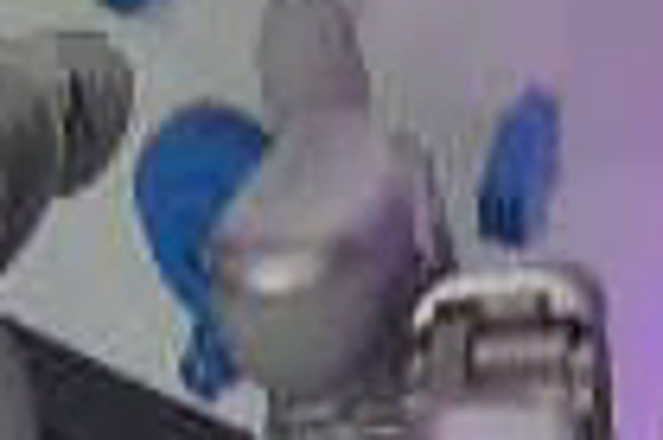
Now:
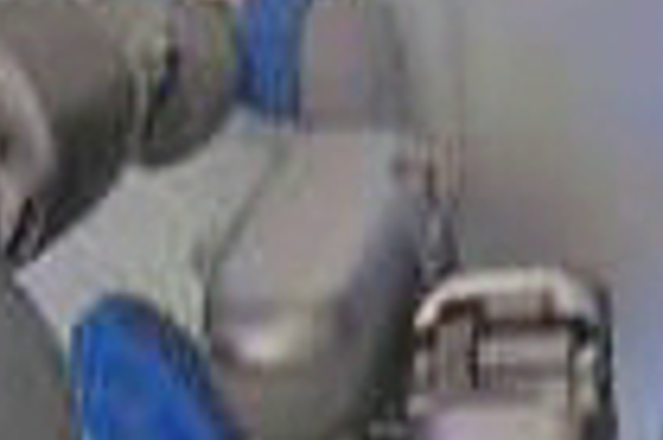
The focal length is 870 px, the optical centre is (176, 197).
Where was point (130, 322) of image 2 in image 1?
[210, 129]
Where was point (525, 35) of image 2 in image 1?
out of view
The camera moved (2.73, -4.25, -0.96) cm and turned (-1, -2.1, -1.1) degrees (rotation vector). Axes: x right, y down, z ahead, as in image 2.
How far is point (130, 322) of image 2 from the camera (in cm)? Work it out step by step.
In image 1: (210, 129)
Lens distortion: too large to triangulate
Depth by eye ~ 22.2 cm
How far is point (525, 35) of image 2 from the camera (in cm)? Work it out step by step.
In image 1: out of view, so can't triangulate
Depth by eye ~ 12.6 cm
